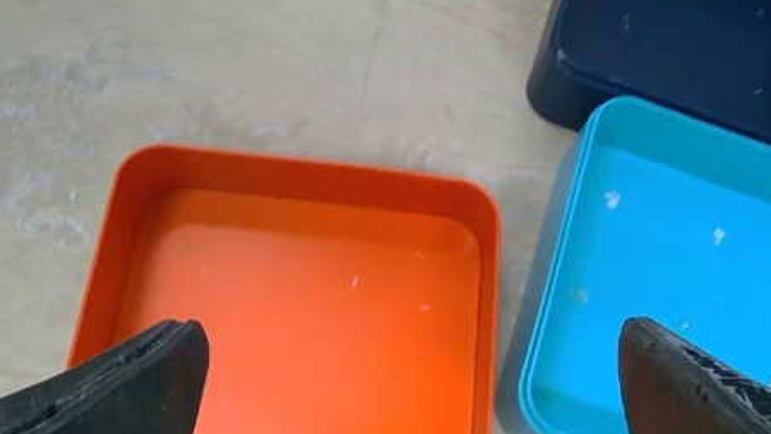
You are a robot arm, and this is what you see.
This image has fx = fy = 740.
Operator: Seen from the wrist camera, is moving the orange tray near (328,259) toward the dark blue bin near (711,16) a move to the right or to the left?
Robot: right
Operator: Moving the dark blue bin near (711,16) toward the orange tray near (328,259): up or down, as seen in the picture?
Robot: down
